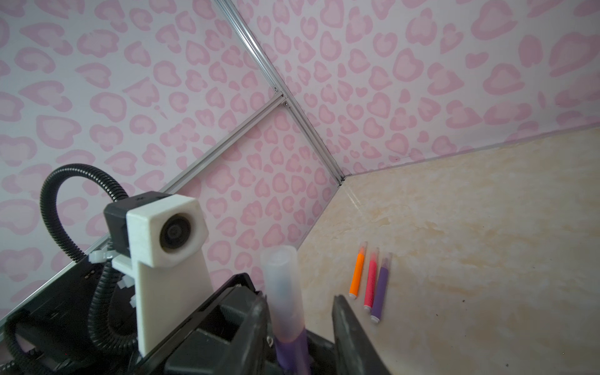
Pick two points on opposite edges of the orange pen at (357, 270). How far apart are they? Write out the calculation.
True size ≈ 13.7 cm
Edge pixels: (352, 298), (363, 241)
Size in pixels = √((363 − 352)² + (298 − 241)²) = 58 px
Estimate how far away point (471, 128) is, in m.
0.522
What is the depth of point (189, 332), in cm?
12.3
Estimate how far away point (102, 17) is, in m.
0.541
